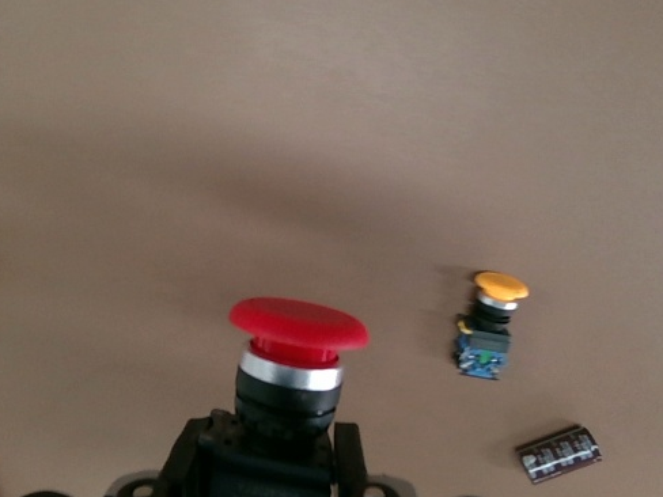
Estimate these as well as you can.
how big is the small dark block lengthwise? My estimate is 6.3 centimeters.
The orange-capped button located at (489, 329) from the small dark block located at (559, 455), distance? Best guess: 13.7 centimeters.
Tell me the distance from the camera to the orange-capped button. Looks like 40.8 centimeters.
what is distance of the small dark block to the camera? It's roughly 44.2 centimeters from the lens.
